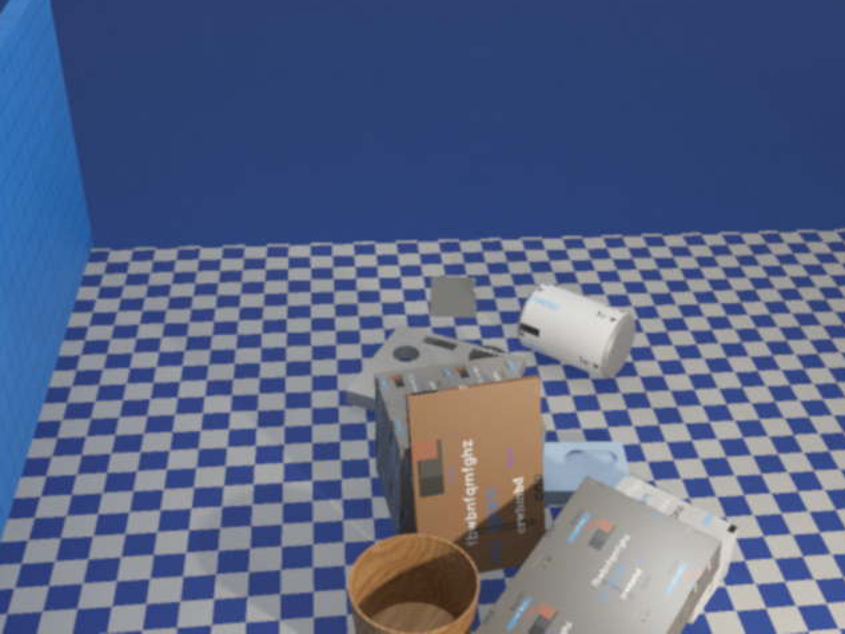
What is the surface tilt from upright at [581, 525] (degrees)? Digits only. 74
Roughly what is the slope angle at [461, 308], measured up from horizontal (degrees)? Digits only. 0
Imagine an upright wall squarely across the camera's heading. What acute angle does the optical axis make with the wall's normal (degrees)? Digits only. 34
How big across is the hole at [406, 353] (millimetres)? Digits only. 29
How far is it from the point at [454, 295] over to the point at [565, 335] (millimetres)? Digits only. 194
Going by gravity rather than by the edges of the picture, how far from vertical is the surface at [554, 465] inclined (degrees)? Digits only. 90
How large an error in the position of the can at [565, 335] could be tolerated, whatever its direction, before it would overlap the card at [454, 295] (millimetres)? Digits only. 75
